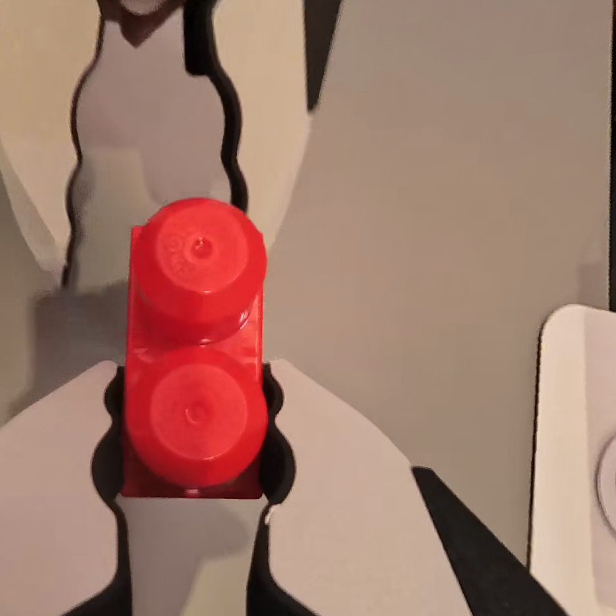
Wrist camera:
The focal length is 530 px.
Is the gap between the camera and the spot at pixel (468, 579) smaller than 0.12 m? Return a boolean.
True
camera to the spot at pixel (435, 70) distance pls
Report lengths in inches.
16.7 in.
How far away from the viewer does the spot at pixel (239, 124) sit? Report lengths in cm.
17.3 cm.
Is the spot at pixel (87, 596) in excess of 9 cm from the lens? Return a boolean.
False
